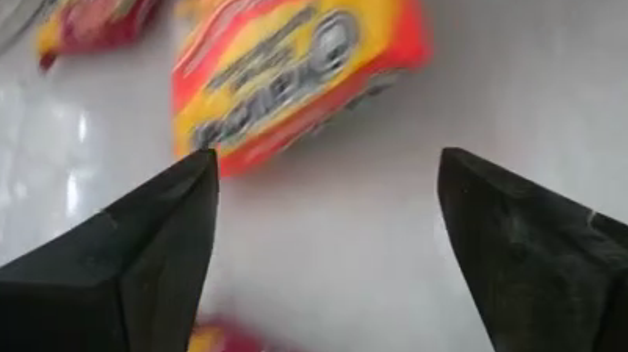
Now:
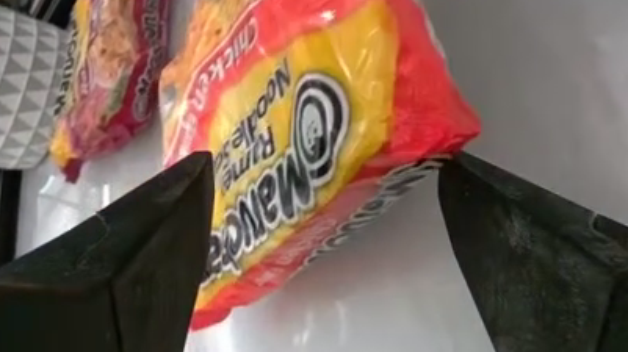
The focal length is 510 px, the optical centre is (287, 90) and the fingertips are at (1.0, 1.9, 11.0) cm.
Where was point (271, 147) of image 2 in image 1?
[292, 54]
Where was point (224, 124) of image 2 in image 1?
[246, 41]
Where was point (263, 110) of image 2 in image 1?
[289, 31]
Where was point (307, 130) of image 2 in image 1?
[325, 45]
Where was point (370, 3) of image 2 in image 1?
out of view
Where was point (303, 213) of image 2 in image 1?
[308, 98]
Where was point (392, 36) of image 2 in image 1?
[399, 2]
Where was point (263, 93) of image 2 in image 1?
[289, 21]
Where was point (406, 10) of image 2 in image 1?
out of view
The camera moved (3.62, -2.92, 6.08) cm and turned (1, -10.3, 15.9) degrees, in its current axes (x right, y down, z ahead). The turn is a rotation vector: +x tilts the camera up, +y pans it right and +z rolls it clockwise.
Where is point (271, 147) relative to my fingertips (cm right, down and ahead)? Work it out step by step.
In image 1: (292, 54)
Lens distortion: small
Without the rotation = (292, 54) rotated by (-1, 10.3, -15.9) degrees = (375, 50)
Shift in x = 375 - 271 = 104 px
Pixels from centre = 375 - 287 = 88 px
Depth = (focal length · move right - pixels from centre · move ahead) / shift = (510 · 3.62 - 88 · 6.08) / 104 = (1846.2 - 535.04) / 104 = 1311.16 / 104 = 12.6 cm
Right of the camera = (x - centre x) · depth / focal length = (271 - 287) · 12.6 / 510 = -0.4 cm
Down from the camera = (y - centre y) · depth / focal length = (147 - 90) · 12.6 / 510 = 1.4 cm
From the fingertips = (right, down, depth) - fingertips = (-0.4, 1.4, 12.6) - (1.0, 1.9, 11.0) = (-1.4, -0.5, 1.6) cm
Between the fingers? no
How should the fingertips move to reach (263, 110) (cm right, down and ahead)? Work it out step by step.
In image 1: (289, 31)
Lens distortion: small
Without the rotation = (289, 31) rotated by (-1, 10.3, -15.9) degrees = (365, 28)
Shift in x = 365 - 263 = 102 px
Pixels from centre = 365 - 287 = 78 px
Depth = (focal length · move right - pixels from centre · move ahead) / shift = (510 · 3.62 - 78 · 6.08) / 102 = (1846.2 - 474.24) / 102 = 1371.96 / 102 = 13.5 cm
Right of the camera = (x - centre x) · depth / focal length = (263 - 287) · 13.5 / 510 = -0.6 cm
Down from the camera = (y - centre y) · depth / focal length = (110 - 90) · 13.5 / 510 = 0.5 cm
From the fingertips = (right, down, depth) - fingertips = (-0.6, 0.5, 13.5) - (1.0, 1.9, 11.0) = (-1.6, -1.4, 2.5) cm
Between the fingers? no
